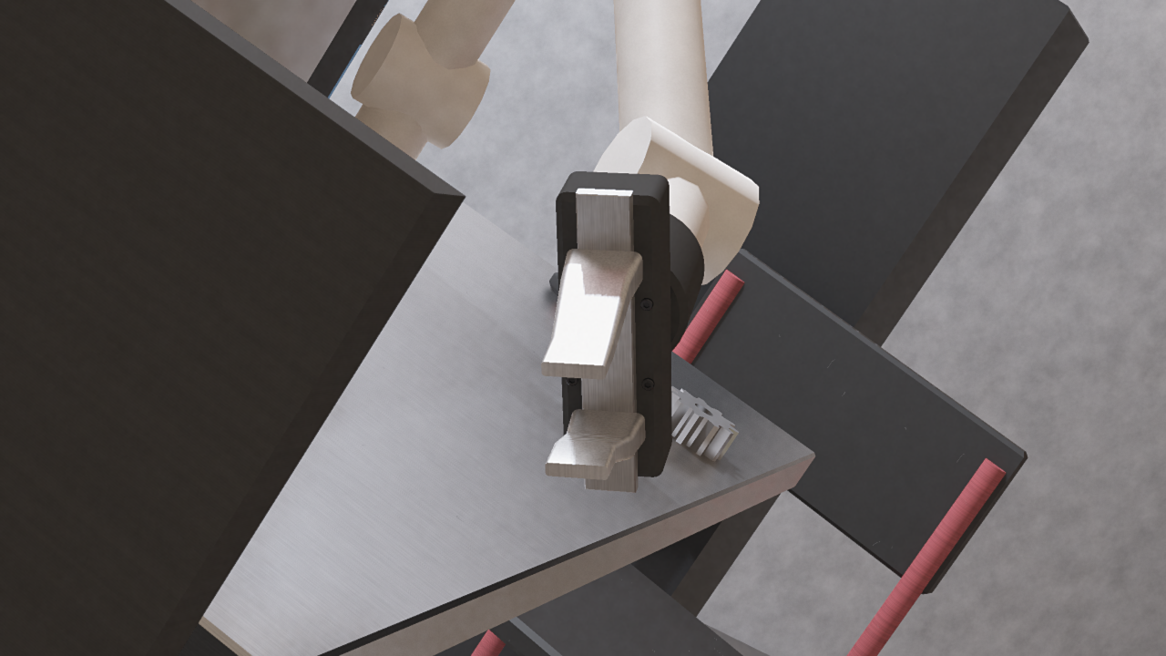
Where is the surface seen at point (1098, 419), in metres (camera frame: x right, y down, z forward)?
(1.036, 0.184, 4.167)

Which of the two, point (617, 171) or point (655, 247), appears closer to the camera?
point (655, 247)

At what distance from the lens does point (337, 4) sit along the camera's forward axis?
1267mm

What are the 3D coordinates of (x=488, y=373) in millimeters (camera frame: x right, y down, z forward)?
(-50, 24, 1108)

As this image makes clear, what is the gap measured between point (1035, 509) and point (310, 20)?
10.510 feet

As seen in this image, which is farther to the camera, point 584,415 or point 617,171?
point 617,171

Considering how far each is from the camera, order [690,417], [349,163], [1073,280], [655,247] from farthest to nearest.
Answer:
[1073,280] → [690,417] → [655,247] → [349,163]

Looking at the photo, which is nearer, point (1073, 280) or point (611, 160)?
point (611, 160)

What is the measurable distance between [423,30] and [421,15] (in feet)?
0.04

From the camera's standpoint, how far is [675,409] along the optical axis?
1222 mm

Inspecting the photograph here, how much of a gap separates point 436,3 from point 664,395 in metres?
0.42

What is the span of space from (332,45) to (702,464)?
1.249 ft

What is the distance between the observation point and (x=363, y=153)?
0.47 metres

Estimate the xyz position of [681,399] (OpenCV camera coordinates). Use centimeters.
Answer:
(5.9, 4.2, 122.9)

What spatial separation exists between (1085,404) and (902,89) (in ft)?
6.05

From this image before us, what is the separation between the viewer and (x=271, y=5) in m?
1.19

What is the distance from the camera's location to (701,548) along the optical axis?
2555mm

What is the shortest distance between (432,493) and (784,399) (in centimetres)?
157.1

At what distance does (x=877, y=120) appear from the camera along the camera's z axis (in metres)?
2.48

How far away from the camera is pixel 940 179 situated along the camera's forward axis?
8.060 ft

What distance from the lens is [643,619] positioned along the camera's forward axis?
233.8 centimetres

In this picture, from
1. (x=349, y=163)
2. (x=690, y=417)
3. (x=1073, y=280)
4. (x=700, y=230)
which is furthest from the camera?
(x=1073, y=280)

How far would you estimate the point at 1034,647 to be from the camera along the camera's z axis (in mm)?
4334
